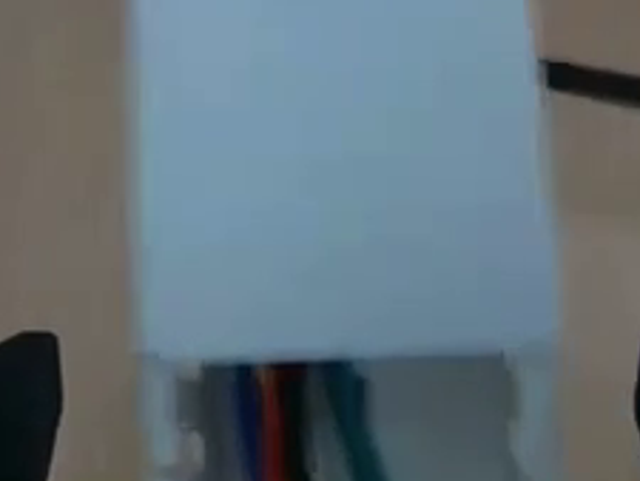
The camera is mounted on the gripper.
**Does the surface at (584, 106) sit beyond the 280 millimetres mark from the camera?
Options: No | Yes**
No

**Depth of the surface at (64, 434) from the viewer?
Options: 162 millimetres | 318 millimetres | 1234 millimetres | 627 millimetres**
162 millimetres

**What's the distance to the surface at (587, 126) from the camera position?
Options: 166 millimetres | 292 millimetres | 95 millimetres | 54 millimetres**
166 millimetres

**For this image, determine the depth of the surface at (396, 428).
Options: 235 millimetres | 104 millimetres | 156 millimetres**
156 millimetres

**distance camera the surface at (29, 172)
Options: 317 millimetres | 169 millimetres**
169 millimetres

